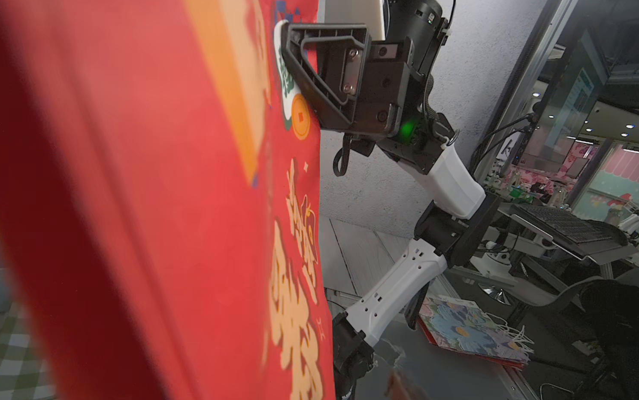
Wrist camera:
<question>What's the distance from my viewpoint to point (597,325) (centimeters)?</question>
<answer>131.1</answer>
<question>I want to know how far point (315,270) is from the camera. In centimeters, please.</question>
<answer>19.3</answer>
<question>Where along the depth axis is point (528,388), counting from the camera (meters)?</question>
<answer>0.763</answer>
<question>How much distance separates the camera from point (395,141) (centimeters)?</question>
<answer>34.2</answer>
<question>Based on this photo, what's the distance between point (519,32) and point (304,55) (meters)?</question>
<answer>0.691</answer>
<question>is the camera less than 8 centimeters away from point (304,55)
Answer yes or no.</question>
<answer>No.</answer>
